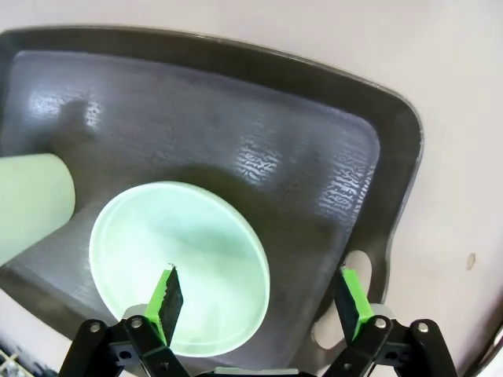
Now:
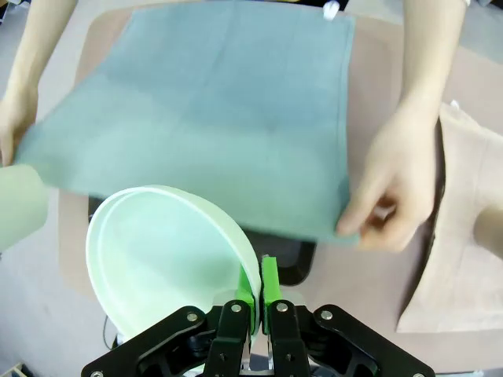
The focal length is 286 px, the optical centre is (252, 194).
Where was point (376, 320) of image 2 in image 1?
out of view
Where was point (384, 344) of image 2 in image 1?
on the gripper
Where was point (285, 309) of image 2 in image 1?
on the gripper
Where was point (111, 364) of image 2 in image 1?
on the gripper
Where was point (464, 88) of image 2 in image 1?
out of view
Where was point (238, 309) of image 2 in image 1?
on the gripper
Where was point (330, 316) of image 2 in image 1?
on the gripper
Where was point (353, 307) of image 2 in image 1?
out of view
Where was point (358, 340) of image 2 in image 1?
on the gripper
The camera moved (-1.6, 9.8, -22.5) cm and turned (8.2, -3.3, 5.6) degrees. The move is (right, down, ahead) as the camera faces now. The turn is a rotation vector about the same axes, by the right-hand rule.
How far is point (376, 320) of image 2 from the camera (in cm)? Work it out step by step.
Same point in image 1: out of view, so can't triangulate
Depth ~ 41.5 cm
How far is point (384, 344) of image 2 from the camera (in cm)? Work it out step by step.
Same point in image 1: it moves with the camera, so can't triangulate
Depth ~ 8.3 cm
